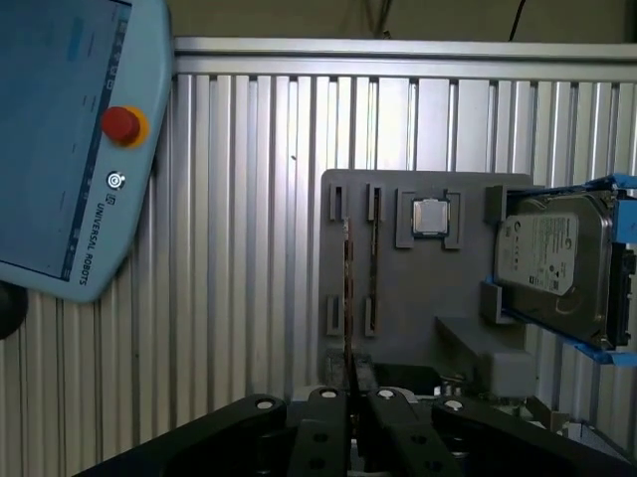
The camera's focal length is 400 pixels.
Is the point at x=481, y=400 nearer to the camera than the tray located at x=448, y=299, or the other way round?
Going with the point at x=481, y=400.
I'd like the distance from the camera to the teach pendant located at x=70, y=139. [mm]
The teach pendant located at x=70, y=139 sits about 359 mm away.
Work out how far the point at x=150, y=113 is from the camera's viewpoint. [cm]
The depth is 34.7 cm.
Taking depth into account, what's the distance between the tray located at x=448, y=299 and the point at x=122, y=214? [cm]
I get 32.0 cm.
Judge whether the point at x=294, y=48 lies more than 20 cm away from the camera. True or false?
true
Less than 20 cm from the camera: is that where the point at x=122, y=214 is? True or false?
false
